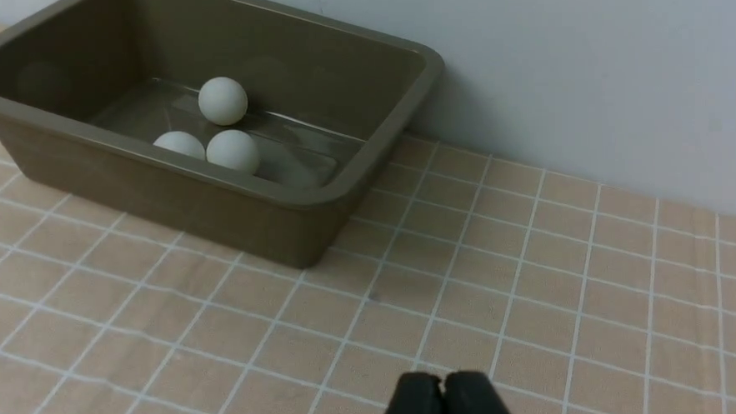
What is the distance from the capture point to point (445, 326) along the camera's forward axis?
0.497 metres

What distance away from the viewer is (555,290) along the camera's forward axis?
528 mm

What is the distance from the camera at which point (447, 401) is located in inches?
4.06

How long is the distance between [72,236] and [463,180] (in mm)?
299

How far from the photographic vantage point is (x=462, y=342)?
48.7cm

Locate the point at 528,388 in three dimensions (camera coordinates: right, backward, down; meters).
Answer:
(0.100, -0.461, 0.113)

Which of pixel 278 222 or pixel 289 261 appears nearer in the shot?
pixel 278 222

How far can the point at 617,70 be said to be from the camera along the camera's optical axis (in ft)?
1.890

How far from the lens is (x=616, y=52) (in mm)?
568

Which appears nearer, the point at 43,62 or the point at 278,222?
the point at 278,222

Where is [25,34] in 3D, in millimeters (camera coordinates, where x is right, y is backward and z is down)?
(-253, -586, -128)

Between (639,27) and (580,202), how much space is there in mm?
143

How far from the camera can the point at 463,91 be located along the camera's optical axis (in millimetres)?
636

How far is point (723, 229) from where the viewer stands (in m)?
0.590

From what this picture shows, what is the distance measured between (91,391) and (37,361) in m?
0.042

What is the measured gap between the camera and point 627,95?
0.584 metres

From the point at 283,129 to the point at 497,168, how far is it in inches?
7.39

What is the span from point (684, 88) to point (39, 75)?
1.613 feet

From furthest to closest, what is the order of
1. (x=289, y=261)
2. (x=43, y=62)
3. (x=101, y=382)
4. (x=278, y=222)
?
1. (x=43, y=62)
2. (x=289, y=261)
3. (x=278, y=222)
4. (x=101, y=382)

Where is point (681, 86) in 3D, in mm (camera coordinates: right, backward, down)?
(237, -564, -92)

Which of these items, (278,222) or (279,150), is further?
(279,150)

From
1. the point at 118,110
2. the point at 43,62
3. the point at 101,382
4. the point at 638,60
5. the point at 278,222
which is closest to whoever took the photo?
the point at 101,382

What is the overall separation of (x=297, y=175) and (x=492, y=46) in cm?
18.7
